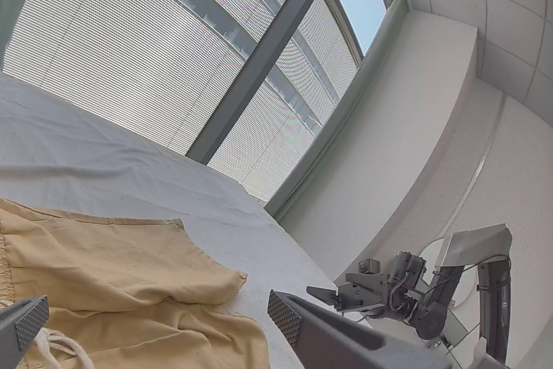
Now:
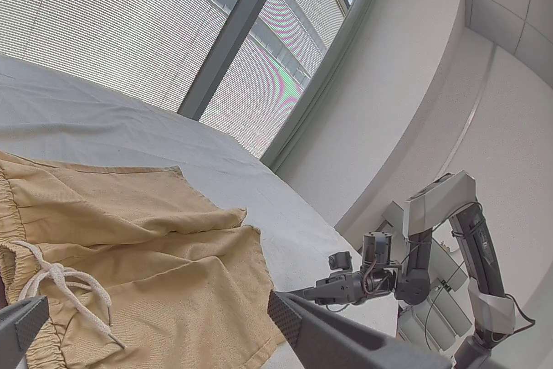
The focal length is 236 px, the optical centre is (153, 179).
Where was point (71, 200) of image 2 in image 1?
[64, 266]
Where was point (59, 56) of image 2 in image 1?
[76, 89]
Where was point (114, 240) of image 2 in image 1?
[103, 307]
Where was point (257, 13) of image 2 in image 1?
[274, 60]
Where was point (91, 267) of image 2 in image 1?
[78, 330]
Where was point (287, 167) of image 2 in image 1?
[292, 216]
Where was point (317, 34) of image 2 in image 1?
[330, 83]
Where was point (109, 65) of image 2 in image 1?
[124, 103]
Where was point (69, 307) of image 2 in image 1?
out of view
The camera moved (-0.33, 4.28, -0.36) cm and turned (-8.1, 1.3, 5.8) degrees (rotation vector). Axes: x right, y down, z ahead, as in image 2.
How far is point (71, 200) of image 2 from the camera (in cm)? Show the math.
Same point in image 1: (64, 266)
Lens distortion: too large to triangulate
Depth ≈ 23.1 cm
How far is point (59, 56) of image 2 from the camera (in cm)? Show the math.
Same point in image 1: (76, 89)
Lens distortion: too large to triangulate
Depth ≈ 103.0 cm
